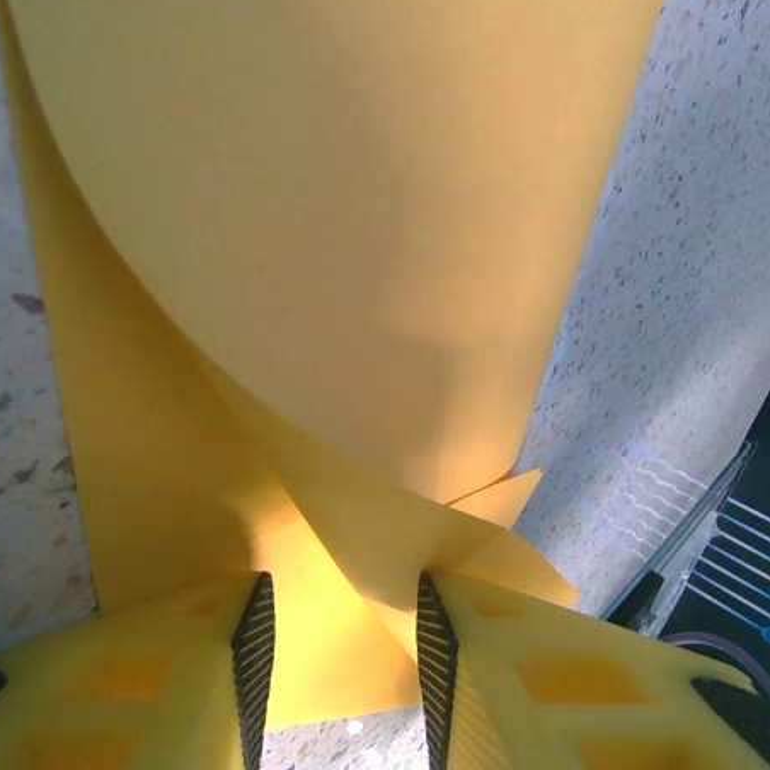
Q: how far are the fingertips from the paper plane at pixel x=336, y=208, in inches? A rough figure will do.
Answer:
2
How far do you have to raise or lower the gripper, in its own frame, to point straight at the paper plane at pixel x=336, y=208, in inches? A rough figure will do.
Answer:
up: 2
